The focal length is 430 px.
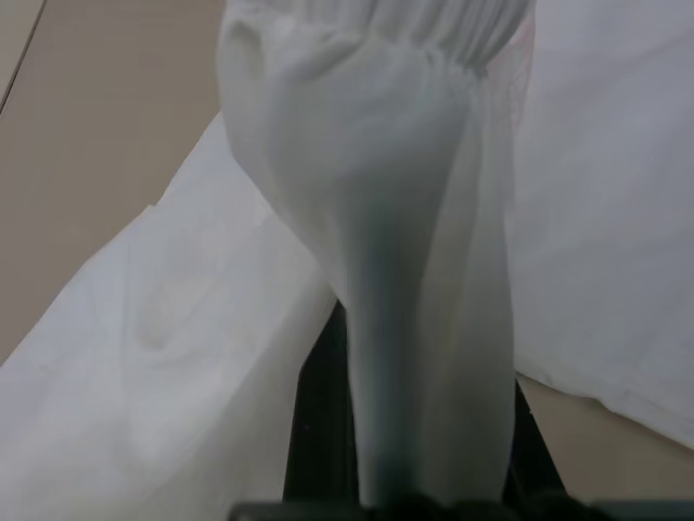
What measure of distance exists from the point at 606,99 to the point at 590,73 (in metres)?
0.01

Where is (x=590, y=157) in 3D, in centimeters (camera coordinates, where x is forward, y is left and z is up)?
(16.8, -9.7, 4.0)

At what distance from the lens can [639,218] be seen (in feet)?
0.51

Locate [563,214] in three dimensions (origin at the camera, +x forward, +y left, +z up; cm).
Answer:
(16.3, -8.3, 1.7)

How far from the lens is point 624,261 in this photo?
6.00 inches

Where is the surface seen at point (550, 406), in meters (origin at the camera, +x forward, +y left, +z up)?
(0.140, -0.068, -0.049)

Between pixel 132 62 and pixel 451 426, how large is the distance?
259 mm

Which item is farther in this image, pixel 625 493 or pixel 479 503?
pixel 625 493

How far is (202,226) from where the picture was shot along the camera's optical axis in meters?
0.18

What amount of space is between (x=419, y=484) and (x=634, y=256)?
0.13 meters

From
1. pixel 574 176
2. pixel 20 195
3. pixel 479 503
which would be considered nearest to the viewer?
pixel 479 503

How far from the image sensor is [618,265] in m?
0.15

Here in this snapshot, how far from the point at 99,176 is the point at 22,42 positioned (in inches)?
5.67

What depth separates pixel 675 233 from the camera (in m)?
0.15

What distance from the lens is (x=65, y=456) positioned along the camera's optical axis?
15.4cm

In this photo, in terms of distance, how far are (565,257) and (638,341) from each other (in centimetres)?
3.6

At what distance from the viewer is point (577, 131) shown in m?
0.17

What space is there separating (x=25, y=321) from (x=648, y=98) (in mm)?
285

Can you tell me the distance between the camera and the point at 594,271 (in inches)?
6.02

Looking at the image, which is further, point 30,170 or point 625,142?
point 30,170

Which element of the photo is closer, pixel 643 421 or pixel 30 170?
pixel 643 421

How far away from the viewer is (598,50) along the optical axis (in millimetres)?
184

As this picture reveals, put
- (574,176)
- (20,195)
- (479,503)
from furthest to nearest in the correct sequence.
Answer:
1. (20,195)
2. (574,176)
3. (479,503)
